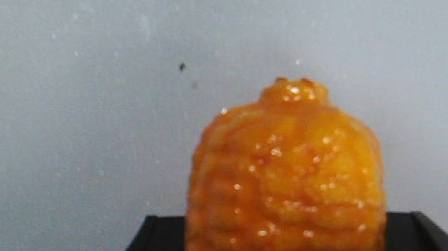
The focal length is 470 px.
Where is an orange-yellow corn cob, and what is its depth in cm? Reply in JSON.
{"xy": [287, 213], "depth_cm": 8.4}
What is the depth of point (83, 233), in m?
0.140
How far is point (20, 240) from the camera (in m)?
0.139
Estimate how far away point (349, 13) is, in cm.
14.5
